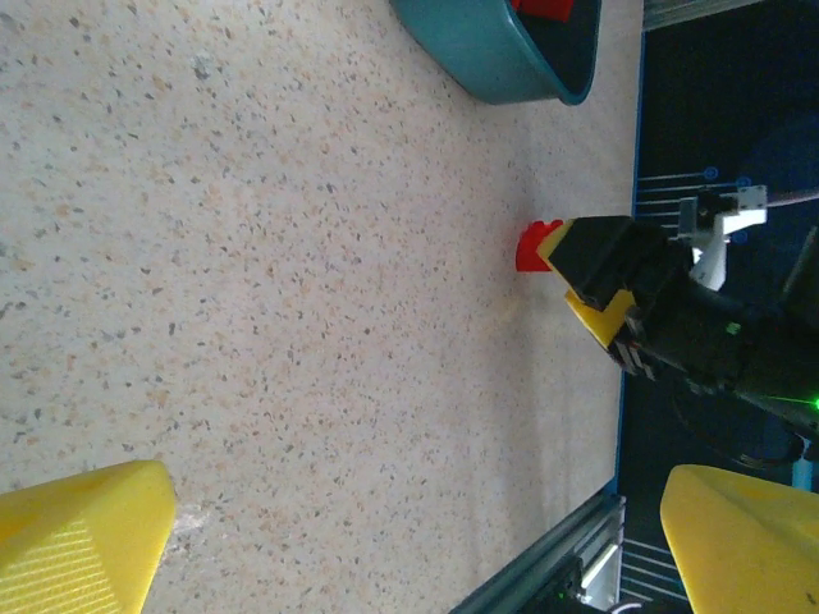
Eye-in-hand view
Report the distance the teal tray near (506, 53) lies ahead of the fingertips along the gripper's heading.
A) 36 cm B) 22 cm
B)
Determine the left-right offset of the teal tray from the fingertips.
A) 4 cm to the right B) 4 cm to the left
A)
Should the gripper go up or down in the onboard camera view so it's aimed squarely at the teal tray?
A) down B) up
B)
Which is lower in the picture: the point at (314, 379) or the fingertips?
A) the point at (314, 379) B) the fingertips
B)
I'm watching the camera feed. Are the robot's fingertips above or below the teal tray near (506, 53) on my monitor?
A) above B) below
B)
